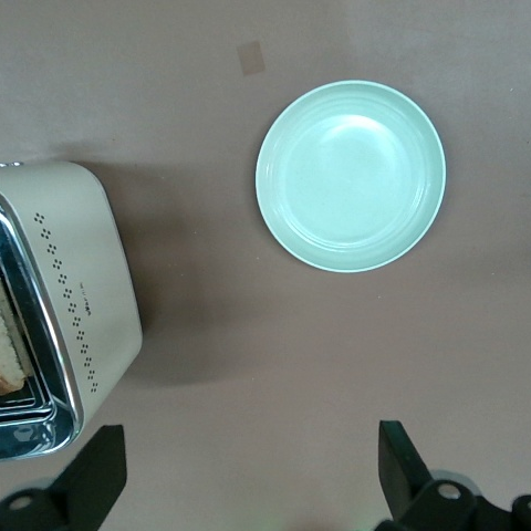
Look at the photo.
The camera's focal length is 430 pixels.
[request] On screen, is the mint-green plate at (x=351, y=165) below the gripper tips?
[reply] nope
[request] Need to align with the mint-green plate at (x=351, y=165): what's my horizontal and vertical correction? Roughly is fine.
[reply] right by 8 centimetres, then up by 15 centimetres
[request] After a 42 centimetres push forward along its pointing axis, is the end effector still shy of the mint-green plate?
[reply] nope
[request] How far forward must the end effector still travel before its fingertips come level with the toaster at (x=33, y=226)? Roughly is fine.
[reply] 18 centimetres
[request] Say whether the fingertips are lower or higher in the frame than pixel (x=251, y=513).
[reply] higher
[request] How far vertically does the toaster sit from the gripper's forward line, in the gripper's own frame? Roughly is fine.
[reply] up by 8 centimetres
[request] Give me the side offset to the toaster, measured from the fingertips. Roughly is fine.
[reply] left by 19 centimetres
